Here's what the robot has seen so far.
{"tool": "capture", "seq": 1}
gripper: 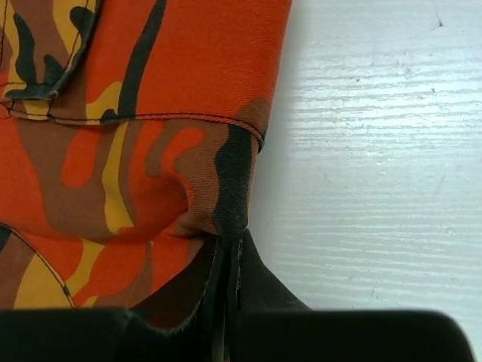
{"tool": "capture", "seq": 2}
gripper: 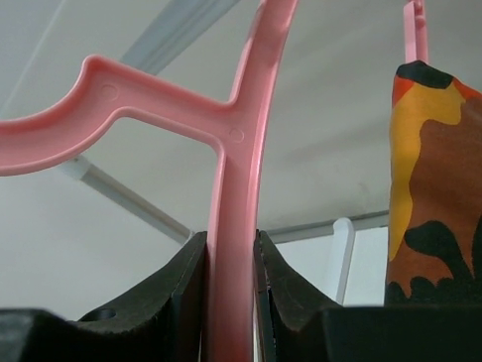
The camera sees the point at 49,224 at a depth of 0.914 m.
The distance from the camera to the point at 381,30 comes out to 0.414 m.
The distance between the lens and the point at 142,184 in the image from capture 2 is 0.928 m.
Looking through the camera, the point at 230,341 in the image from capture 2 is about 0.117 m away.
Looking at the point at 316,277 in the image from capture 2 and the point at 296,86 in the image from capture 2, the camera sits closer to the point at 296,86 in the image from capture 2.
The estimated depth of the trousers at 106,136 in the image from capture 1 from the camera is 0.169 m.
